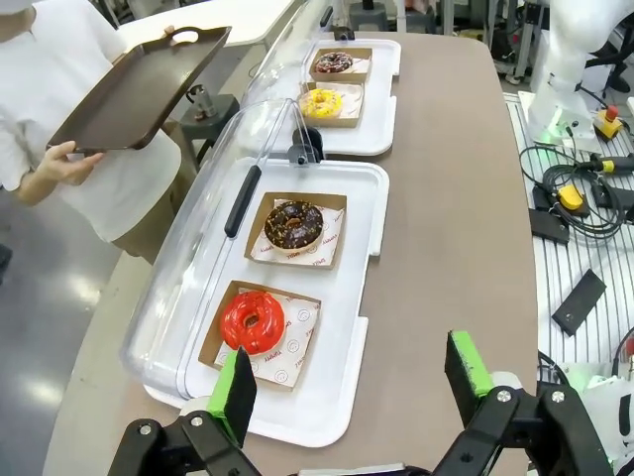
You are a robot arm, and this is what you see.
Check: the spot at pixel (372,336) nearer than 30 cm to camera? No
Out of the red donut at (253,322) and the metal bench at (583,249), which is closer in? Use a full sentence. Depth-wise, of the red donut at (253,322) and the metal bench at (583,249), the nearer is the red donut.
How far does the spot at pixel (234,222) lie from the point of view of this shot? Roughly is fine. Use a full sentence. The depth of the spot at pixel (234,222) is 36 cm.
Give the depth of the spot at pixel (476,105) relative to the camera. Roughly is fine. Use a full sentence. The photo places the spot at pixel (476,105) at a depth of 70 cm.
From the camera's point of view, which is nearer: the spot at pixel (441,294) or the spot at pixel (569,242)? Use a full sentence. Between the spot at pixel (441,294) and the spot at pixel (569,242), the lens is nearest to the spot at pixel (441,294).
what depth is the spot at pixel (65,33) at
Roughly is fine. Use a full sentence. By my estimate, the spot at pixel (65,33) is 53 cm from the camera.
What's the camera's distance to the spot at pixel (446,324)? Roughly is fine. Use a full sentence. The spot at pixel (446,324) appears at a camera distance of 47 cm.
